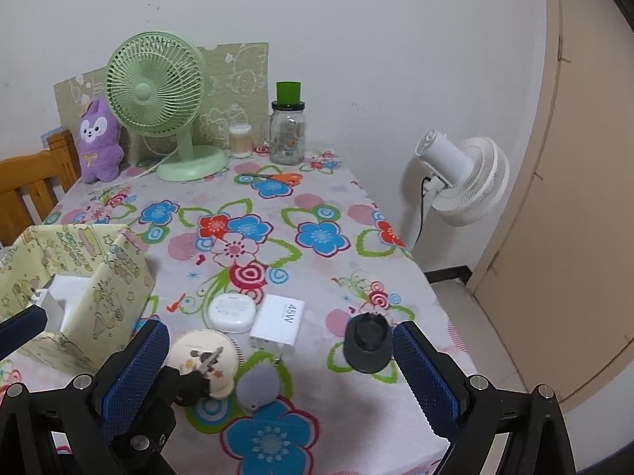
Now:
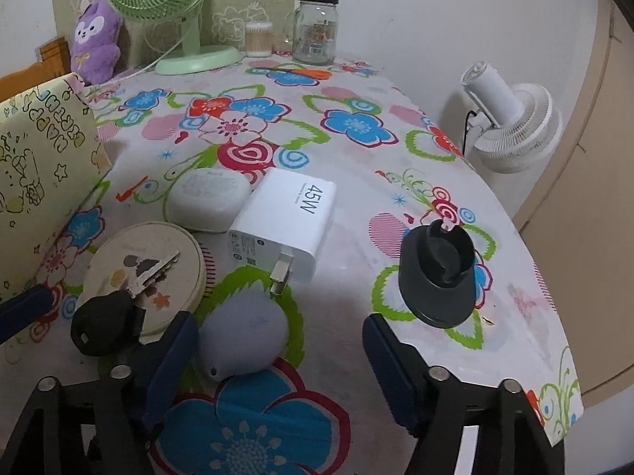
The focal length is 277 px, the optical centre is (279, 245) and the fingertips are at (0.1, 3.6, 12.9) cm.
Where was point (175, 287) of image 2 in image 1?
[224, 366]
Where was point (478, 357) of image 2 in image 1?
[393, 387]
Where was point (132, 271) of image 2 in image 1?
[197, 360]
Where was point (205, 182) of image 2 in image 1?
[229, 305]
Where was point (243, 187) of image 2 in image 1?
[252, 307]
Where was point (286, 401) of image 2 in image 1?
[286, 415]
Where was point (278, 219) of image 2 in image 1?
[273, 328]
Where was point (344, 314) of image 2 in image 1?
[313, 371]
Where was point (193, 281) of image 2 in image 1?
[232, 362]
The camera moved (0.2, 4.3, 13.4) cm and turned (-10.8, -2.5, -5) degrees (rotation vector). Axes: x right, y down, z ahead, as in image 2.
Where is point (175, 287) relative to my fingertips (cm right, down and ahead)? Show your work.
In image 1: (224, 366)
Lens distortion: too large to triangulate
Depth ≈ 13.1 cm
Right of the camera ≈ -5.3 cm
Down from the camera ≈ 2.1 cm
From the fingertips = (right, down, depth) - fingertips = (-5.3, 2.1, 13.1) - (0.1, 3.6, 12.9) = (-5.4, -1.5, 0.2) cm
Between the fingers? no
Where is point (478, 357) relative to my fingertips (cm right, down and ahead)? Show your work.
In image 1: (393, 387)
Lens distortion: too large to triangulate
Depth ≈ 11.4 cm
Right of the camera ≈ 10.9 cm
Down from the camera ≈ 6.2 cm
From the fingertips = (right, down, depth) - fingertips = (10.9, 6.2, 11.4) - (0.1, 3.6, 12.9) = (10.8, 2.6, -1.5) cm
Between the fingers? no
